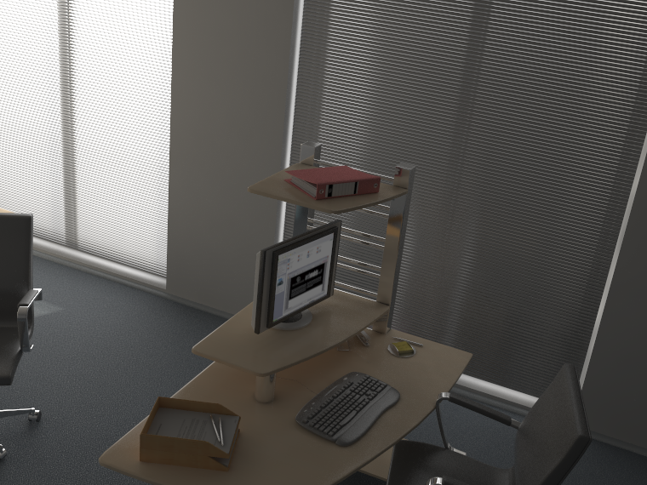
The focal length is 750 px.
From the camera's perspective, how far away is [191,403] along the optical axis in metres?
2.80

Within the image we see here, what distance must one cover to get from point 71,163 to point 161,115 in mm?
898

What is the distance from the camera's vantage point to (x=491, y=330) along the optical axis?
4396 millimetres

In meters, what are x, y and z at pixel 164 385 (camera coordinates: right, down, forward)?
(-0.90, 0.81, 4.32)

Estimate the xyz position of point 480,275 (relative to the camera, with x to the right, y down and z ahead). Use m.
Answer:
(0.90, 0.19, 4.32)

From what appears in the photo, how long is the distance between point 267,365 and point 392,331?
0.87 metres

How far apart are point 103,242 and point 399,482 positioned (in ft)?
10.8

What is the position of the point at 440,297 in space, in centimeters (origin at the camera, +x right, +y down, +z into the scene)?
(70, 33, 448)

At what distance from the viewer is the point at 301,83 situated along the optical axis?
4418 mm

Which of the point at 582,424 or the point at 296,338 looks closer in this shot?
the point at 582,424

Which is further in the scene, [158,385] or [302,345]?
[158,385]

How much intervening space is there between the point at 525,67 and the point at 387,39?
0.77 meters

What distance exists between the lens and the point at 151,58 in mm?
4796

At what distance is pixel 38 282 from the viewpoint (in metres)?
5.30

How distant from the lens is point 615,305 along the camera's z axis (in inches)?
156

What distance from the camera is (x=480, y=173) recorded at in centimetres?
413

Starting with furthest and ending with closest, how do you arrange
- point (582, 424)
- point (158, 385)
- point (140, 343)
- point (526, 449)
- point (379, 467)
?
point (140, 343)
point (158, 385)
point (379, 467)
point (526, 449)
point (582, 424)

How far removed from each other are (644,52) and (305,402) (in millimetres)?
2323

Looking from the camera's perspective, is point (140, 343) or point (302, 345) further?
point (140, 343)

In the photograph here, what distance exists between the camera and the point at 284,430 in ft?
9.42

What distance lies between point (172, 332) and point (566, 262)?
8.10 feet

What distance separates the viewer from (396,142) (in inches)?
169

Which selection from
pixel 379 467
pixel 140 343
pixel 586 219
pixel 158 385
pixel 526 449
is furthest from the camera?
pixel 140 343
